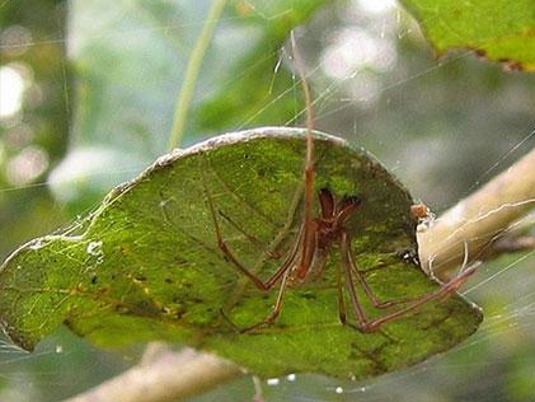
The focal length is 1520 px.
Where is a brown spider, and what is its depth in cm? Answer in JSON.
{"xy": [320, 243], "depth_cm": 14.1}
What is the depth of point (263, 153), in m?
0.128
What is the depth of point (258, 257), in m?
0.146
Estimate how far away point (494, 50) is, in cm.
17.2
